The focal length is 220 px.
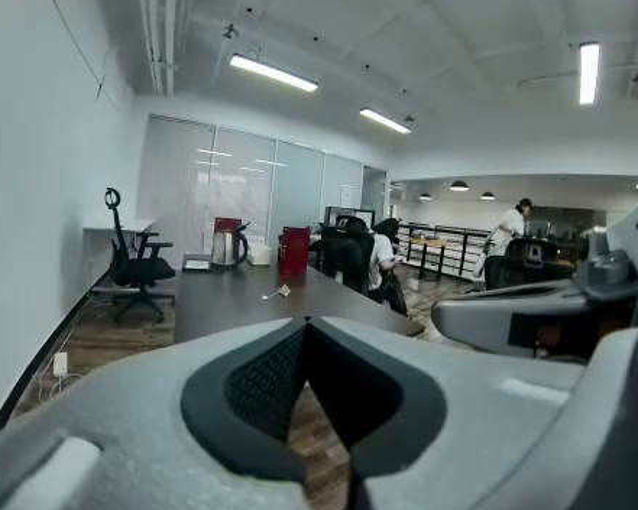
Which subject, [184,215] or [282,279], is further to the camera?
[184,215]

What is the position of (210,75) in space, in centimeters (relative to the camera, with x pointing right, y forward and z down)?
(-177.8, 255.6, -284.9)

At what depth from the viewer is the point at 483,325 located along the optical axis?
0.12 metres

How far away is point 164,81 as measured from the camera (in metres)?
2.08

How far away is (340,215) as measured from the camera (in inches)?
73.96

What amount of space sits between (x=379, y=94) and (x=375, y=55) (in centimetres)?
78.1

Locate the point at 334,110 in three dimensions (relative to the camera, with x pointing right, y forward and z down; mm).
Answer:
(368, 3992, -3051)

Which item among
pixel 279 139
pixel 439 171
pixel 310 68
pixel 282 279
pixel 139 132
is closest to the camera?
pixel 282 279

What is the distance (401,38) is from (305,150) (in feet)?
8.42

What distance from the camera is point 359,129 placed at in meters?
4.47

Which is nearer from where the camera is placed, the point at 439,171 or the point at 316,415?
the point at 316,415

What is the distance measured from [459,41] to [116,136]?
4906 millimetres

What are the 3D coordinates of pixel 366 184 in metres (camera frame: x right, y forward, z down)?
(1.186, 5.095, -1.711)

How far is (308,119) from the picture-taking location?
12.277 ft

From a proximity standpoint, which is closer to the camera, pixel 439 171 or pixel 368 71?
pixel 368 71

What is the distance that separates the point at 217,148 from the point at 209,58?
1579 mm

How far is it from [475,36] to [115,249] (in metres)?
5.01

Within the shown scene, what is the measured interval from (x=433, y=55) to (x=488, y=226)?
4184 millimetres

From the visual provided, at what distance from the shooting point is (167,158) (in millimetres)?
2640

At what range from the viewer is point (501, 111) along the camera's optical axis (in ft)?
9.76

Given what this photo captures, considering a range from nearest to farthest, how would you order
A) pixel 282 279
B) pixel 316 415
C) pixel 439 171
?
pixel 316 415 < pixel 282 279 < pixel 439 171

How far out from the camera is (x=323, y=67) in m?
2.73

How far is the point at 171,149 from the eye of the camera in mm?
2635
